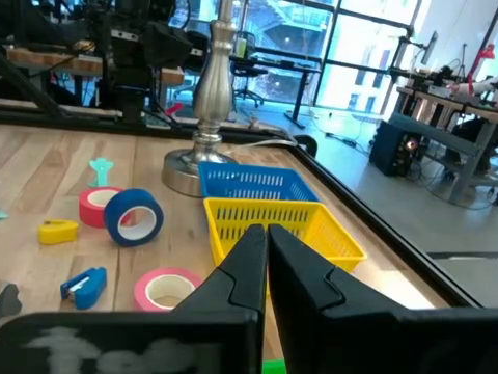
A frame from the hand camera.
Question: For someone looking through this camera's viewfinder, is the pink tape roll @ column 167, row 282 on their left or right?
a. right b. left
Answer: b. left

Question: Which half of the photo, left or right, would you crop off to get rid of the blue tape roll @ column 135, row 198?
a. right b. left
Answer: b. left

